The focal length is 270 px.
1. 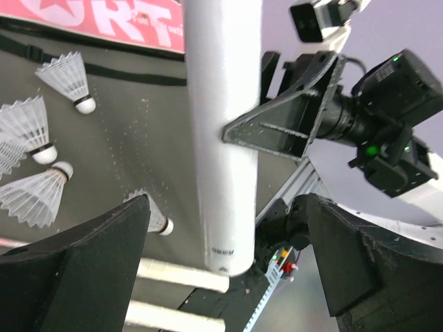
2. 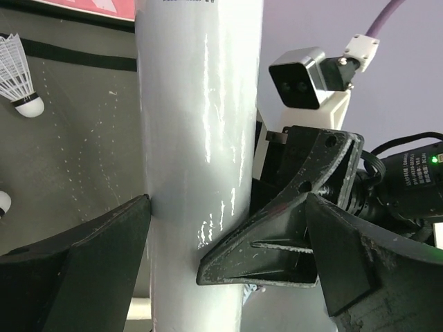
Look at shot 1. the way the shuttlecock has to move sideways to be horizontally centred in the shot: right.
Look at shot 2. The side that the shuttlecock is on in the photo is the left.
